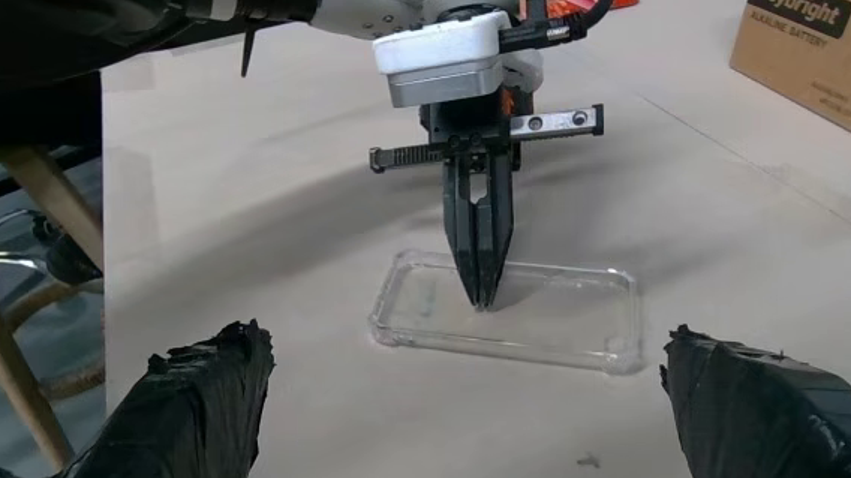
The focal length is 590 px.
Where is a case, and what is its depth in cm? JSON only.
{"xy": [562, 313], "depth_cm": 27.6}
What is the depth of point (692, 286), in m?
0.28
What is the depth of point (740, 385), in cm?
7.7
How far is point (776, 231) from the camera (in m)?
0.30
